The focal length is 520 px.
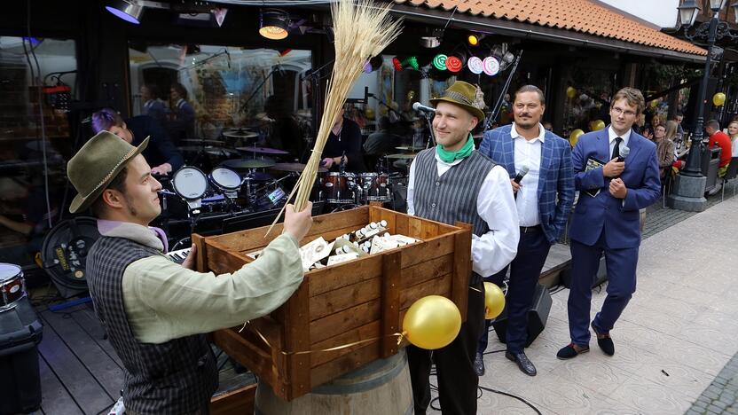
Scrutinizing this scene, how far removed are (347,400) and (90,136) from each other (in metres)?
4.28

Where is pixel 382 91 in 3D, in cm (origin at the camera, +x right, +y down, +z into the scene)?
(24, -200, 890)

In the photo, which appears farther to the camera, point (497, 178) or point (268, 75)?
point (268, 75)

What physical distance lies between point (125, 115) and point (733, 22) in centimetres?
2031

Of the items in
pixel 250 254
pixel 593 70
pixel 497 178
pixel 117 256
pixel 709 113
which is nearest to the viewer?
pixel 117 256

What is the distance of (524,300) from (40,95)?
4.76m

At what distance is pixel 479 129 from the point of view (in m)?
8.41

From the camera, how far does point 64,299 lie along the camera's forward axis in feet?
15.1

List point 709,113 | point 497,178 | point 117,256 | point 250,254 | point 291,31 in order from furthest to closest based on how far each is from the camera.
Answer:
point 709,113
point 291,31
point 497,178
point 250,254
point 117,256

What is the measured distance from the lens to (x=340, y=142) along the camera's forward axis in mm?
6949

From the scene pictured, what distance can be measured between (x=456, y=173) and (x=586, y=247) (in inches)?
67.6

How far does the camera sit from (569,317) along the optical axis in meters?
4.12

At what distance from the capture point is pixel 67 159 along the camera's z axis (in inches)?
202

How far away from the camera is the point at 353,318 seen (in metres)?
1.85

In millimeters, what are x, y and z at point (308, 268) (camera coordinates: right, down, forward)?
(-227, 227, 1925)

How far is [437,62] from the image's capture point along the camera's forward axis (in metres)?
7.48

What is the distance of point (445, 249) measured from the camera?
2.14 m

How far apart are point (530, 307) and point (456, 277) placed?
213cm

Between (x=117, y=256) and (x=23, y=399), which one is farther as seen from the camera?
(x=23, y=399)

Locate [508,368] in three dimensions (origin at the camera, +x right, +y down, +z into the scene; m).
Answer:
(1.05, 1.21, 3.87)

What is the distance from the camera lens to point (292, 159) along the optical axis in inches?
287

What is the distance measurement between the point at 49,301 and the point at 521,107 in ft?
14.3

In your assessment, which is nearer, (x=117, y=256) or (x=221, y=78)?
(x=117, y=256)
